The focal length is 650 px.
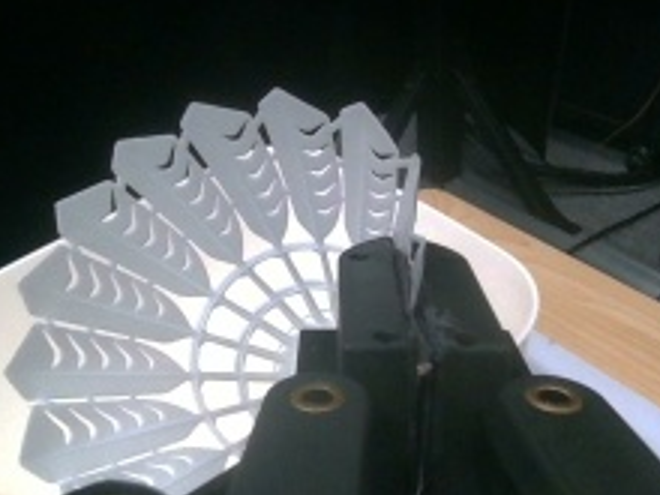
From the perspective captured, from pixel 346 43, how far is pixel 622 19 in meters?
0.56

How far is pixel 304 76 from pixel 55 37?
517 mm

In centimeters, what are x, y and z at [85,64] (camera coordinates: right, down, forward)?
(-42.6, -31.9, 114.1)

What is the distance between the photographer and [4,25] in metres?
1.04

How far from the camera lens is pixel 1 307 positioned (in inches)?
11.45

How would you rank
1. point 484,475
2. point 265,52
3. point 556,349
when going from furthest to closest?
point 265,52
point 556,349
point 484,475

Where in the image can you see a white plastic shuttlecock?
(193, 277)

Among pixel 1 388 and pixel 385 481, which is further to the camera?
pixel 1 388

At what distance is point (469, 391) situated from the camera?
7.7cm

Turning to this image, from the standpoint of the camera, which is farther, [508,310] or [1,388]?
[1,388]

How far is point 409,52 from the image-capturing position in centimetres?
152.6

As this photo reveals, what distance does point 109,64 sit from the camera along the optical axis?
1.17 metres

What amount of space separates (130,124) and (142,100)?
0.05 meters

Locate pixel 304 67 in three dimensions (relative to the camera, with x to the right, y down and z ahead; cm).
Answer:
(-5.5, -38.5, 140.5)

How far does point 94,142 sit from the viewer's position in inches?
47.90

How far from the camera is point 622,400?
14.80 inches

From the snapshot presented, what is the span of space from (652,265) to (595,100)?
386 millimetres

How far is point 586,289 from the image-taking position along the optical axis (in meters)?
0.47
